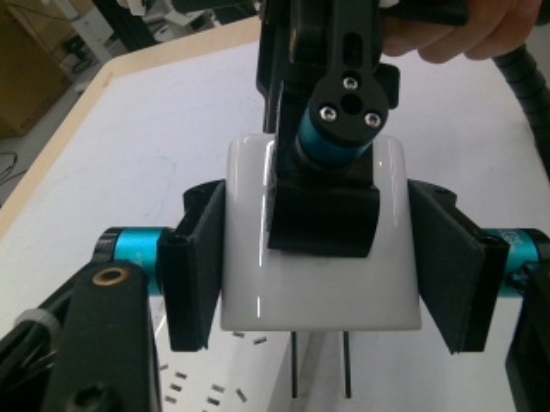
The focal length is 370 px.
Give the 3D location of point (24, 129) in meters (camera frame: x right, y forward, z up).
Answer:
(-1.792, 2.670, 0.549)

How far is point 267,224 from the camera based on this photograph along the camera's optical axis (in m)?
0.10

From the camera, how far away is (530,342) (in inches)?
2.76

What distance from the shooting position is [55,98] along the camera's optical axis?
2888mm

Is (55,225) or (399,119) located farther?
(55,225)

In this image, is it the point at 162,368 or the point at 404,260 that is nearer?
the point at 404,260

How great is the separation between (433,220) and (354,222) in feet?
0.06

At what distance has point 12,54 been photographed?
2631 millimetres

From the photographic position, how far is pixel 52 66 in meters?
2.88

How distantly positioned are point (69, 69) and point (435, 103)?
3.65m

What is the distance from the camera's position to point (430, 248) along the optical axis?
0.09m

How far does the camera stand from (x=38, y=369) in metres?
0.06

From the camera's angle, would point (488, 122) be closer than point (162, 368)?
No

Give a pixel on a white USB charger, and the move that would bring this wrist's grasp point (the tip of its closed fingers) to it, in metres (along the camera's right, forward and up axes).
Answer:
[322, 292], offset (0.000, -0.018, -0.016)

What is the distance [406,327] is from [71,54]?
4131mm

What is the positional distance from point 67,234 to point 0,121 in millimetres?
2849

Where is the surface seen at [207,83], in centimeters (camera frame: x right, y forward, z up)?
(-8.7, 47.9, 15.8)

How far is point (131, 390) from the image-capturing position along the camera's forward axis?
0.05 metres

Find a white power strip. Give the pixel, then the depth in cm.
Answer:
(262, 369), 19.3 cm
